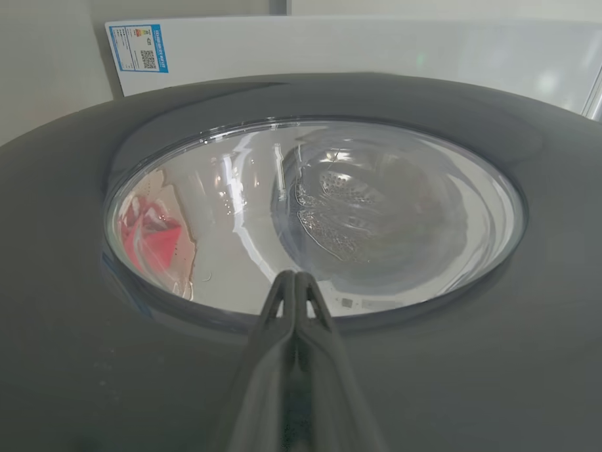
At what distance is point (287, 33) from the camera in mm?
397

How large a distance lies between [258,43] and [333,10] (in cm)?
9.9

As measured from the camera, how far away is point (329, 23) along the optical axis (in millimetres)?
376

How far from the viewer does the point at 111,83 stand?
504mm

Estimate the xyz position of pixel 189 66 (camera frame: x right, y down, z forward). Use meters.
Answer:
(-0.156, -0.223, 0.456)

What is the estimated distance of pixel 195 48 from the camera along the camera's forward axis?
441mm

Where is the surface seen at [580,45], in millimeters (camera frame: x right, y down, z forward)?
(276, -179, 324)

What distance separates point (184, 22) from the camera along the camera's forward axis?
1.402 ft

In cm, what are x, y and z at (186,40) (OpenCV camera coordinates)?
(-15.5, -25.0, 44.0)

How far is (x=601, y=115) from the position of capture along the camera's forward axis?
35.4 cm

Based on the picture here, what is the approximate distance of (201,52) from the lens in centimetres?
44.3

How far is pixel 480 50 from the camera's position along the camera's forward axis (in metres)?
0.352

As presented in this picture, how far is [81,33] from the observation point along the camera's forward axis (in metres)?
0.475
